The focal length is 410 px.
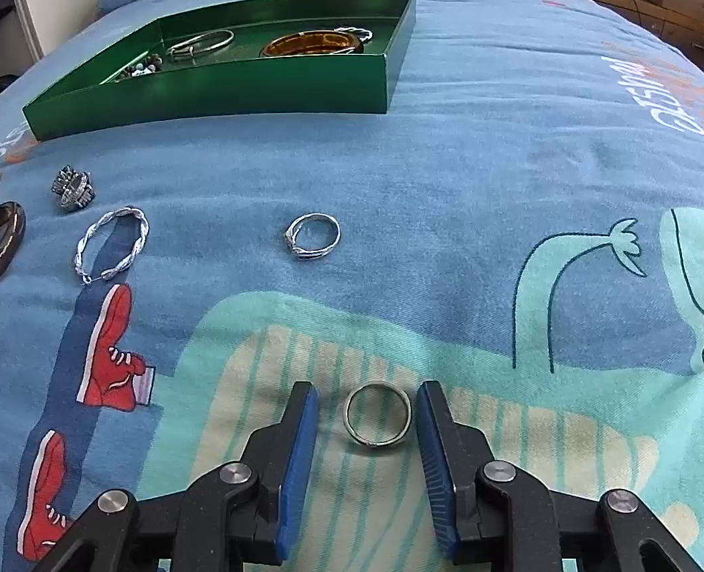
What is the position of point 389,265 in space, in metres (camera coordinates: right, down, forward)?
(0.013, -0.007, 0.139)

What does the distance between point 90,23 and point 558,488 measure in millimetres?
2009

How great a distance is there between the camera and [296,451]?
0.296ft

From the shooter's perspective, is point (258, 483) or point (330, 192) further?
point (330, 192)

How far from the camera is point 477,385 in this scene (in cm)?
10.9

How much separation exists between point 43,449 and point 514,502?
14.5 centimetres

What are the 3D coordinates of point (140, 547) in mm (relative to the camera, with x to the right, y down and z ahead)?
(-42, 51, 61)

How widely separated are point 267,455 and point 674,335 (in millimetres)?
130

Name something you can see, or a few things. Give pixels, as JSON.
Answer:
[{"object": "plain silver ring", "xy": [377, 413]}, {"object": "twisted silver bracelet", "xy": [112, 241]}]

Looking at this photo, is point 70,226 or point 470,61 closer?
point 70,226

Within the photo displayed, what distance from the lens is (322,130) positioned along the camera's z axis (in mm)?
198

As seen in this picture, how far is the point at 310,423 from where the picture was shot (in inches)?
4.09

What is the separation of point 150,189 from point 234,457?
13.8 cm

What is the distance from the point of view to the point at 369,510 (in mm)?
93

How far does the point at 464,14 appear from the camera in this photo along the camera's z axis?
0.361 meters

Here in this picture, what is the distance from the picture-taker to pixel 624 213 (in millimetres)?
142

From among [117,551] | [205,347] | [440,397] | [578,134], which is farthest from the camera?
[578,134]

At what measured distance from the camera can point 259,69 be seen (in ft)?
0.651
